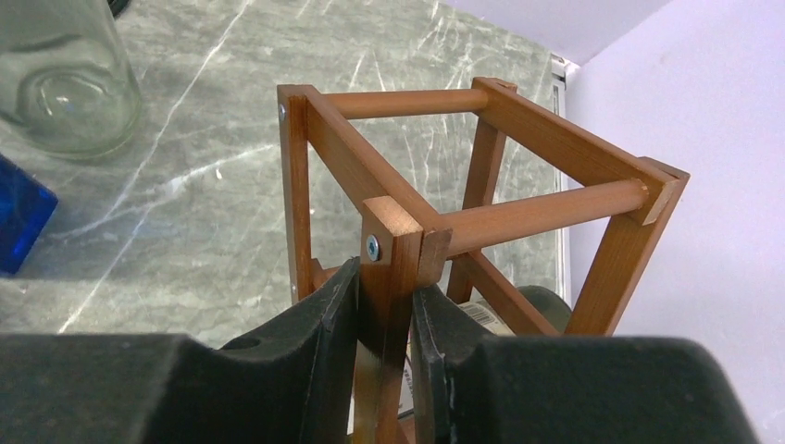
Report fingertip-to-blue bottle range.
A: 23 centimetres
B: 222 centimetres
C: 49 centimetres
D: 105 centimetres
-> A
